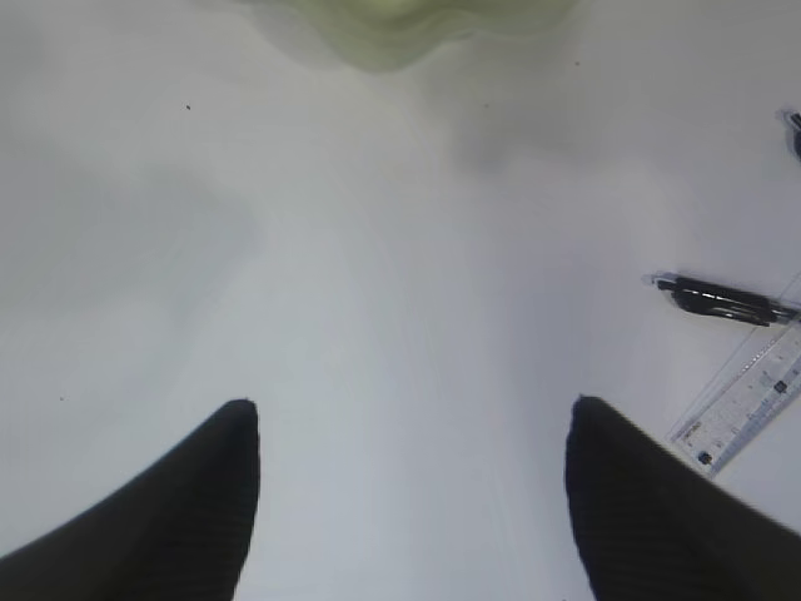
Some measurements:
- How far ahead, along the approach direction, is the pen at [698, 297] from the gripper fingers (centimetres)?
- Roughly 17.8cm
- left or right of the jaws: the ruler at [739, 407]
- Right
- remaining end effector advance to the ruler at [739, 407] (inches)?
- Roughly 6.5in
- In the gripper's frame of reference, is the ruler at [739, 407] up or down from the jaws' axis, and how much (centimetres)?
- Down by 9.6cm
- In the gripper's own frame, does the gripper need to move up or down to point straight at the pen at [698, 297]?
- Down
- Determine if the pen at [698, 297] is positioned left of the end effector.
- No
